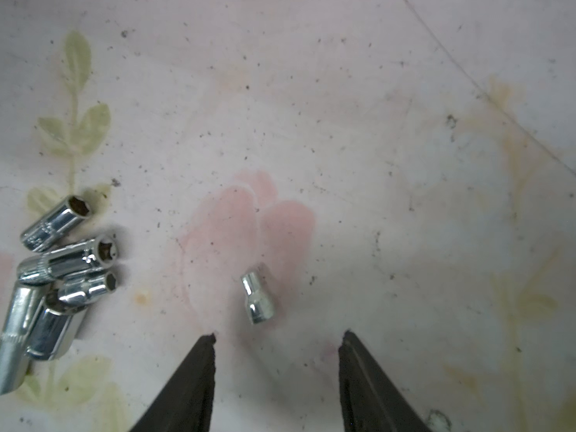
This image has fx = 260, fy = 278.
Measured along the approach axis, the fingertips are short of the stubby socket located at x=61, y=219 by 31 mm.
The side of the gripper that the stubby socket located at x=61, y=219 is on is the left.
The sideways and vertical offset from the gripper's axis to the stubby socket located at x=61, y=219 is 89 mm to the left and 33 mm up.
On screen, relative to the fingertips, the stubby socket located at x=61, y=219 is higher.
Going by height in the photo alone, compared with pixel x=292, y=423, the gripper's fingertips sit higher.
